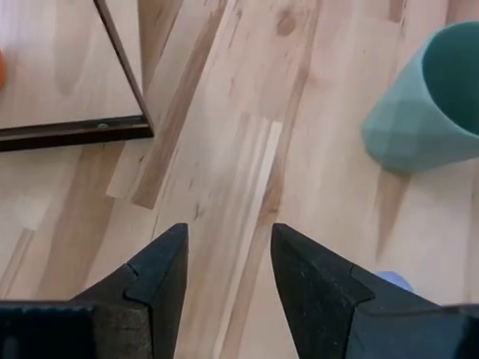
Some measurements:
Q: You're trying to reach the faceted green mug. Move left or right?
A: right
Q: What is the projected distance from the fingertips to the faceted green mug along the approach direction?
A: ~10.4 centimetres
